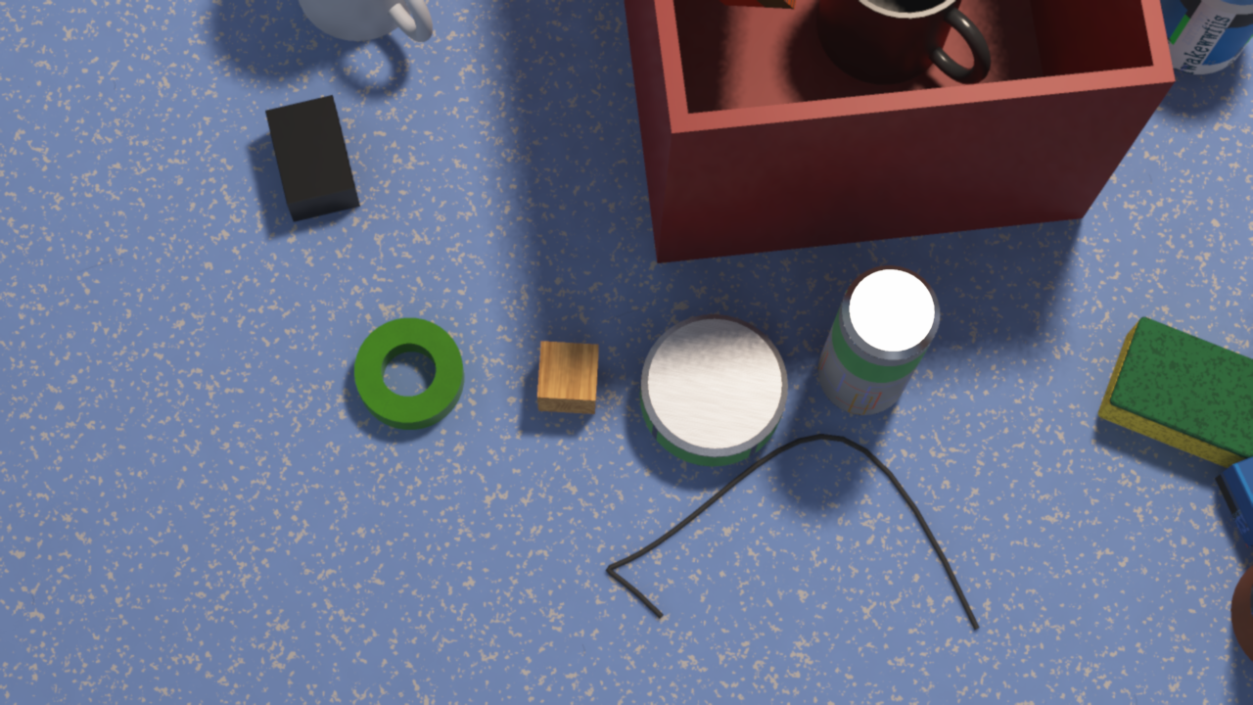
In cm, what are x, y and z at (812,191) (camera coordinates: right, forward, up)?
(10.4, 126.0, 9.0)

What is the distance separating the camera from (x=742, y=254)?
1.359 m

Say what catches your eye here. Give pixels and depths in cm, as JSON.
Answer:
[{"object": "sponge", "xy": [1183, 393], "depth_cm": 130.4}]

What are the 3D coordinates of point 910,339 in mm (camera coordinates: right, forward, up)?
(152, 1208, 7)

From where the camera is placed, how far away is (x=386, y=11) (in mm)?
1362

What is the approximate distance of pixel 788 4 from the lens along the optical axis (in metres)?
1.257

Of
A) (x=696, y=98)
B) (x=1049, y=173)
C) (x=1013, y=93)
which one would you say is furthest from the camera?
(x=696, y=98)

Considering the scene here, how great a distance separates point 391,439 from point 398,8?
261mm

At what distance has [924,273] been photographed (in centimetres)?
135.9

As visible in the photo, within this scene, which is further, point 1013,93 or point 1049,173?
point 1049,173

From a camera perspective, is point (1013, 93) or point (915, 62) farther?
point (915, 62)

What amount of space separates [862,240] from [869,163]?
14.0cm

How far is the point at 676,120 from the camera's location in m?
1.147

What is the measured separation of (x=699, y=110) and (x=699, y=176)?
0.175 m

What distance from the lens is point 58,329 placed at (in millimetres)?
1339

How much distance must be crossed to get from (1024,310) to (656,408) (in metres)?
0.235

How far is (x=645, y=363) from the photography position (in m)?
1.308

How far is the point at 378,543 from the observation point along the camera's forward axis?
1.309m
